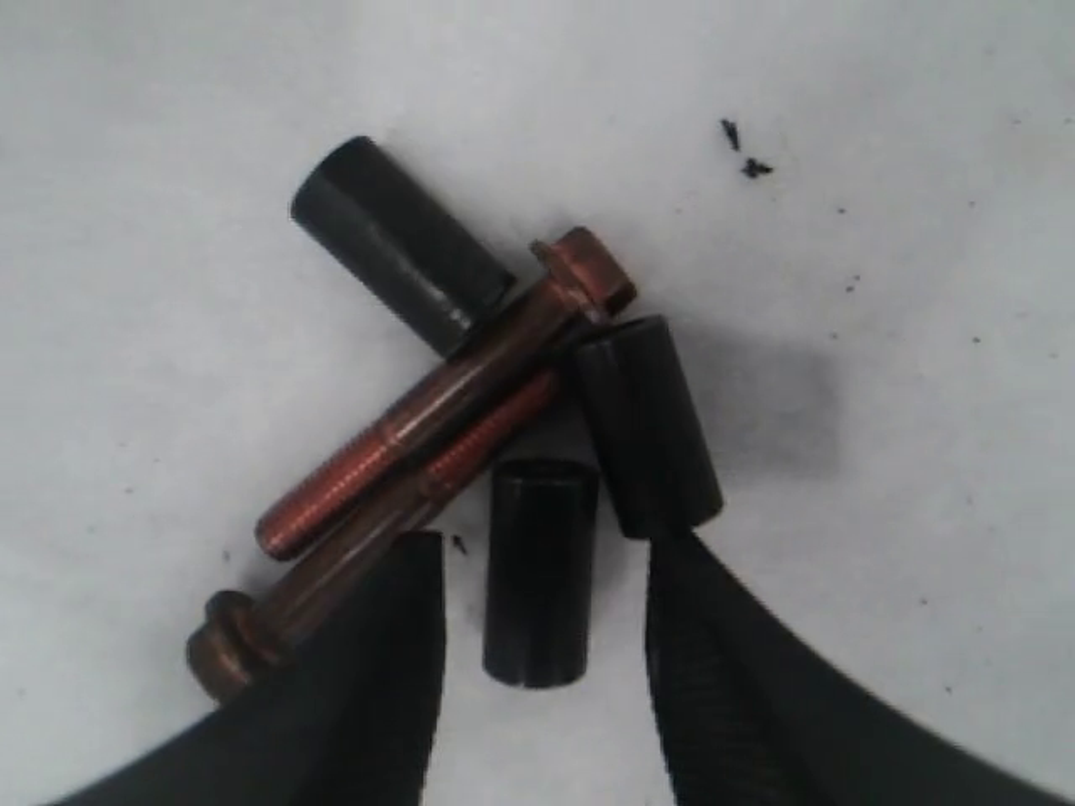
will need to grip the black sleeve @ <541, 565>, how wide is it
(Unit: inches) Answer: 0.7 inches or so.
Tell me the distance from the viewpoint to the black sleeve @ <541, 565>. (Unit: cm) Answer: The depth is 13.1 centimeters.
